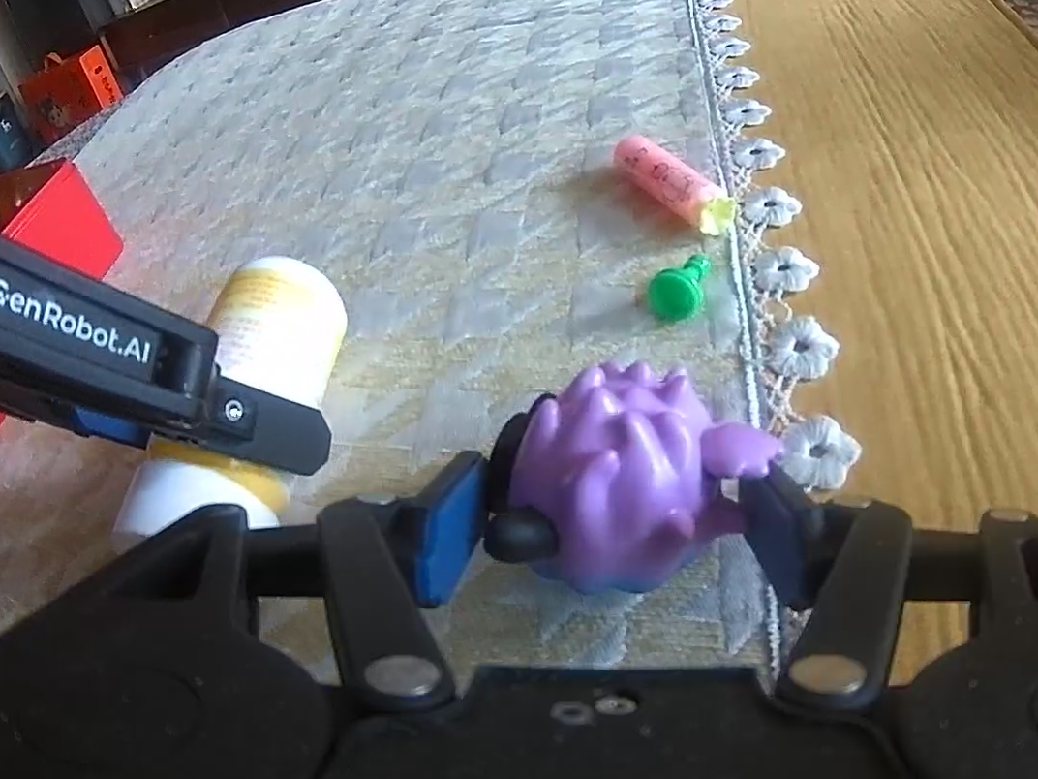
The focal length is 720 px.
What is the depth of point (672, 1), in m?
0.42
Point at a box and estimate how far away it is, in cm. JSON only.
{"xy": [44, 209], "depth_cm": 28.2}
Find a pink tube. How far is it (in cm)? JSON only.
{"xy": [679, 187], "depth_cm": 25.2}
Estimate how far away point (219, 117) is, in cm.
44.8
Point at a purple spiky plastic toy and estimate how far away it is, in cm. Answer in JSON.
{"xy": [625, 462], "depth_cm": 12.4}
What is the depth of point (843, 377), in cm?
19.7
